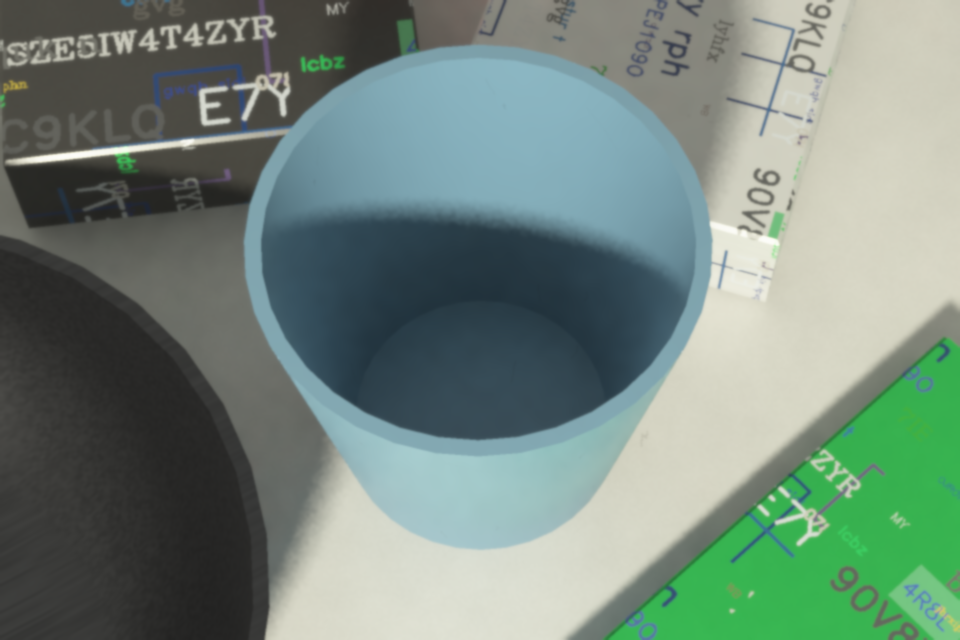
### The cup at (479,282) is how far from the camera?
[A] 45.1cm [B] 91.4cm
A

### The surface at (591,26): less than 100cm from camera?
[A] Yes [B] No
A

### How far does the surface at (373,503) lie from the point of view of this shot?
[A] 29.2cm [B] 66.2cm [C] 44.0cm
C

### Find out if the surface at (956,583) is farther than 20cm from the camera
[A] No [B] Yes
B

